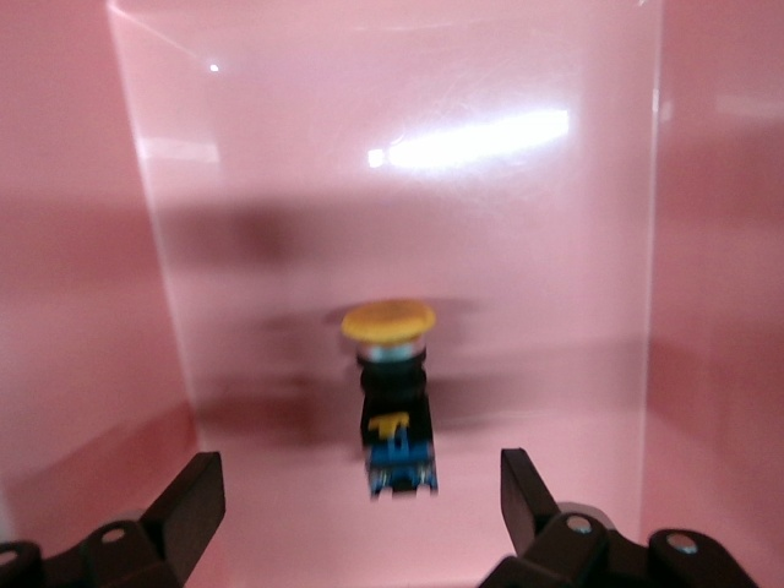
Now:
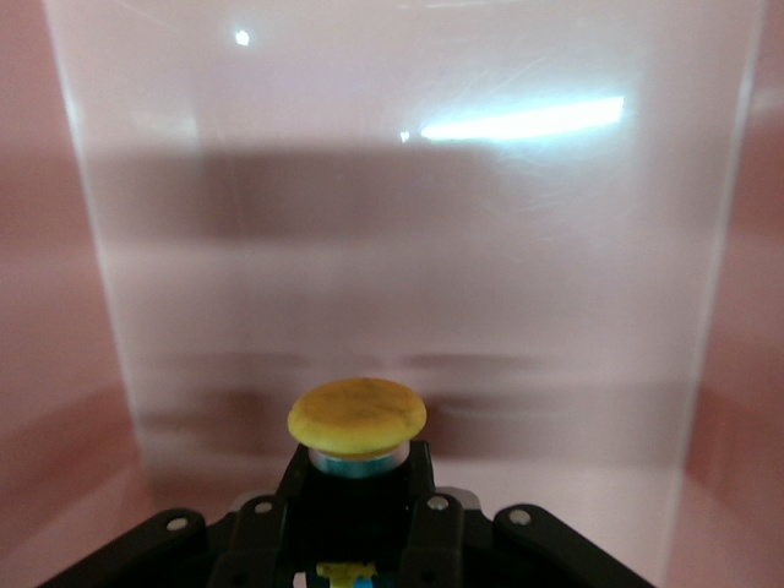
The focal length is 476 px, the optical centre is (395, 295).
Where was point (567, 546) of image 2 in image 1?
on the gripper
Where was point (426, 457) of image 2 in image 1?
on the gripper
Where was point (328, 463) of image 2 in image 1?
moved
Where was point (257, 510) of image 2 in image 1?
on the gripper
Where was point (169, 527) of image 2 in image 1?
on the gripper
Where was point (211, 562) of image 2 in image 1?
on the gripper
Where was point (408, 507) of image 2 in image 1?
on the gripper
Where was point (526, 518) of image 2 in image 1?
on the gripper
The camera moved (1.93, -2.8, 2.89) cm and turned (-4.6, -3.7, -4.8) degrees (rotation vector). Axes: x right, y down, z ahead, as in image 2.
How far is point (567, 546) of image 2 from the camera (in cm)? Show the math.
Match in image 1: it moves with the camera, so can't triangulate
Estimated depth ≈ 9.9 cm
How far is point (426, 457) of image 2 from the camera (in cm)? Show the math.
Match in image 1: it moves with the camera, so can't triangulate
Estimated depth ≈ 14.7 cm
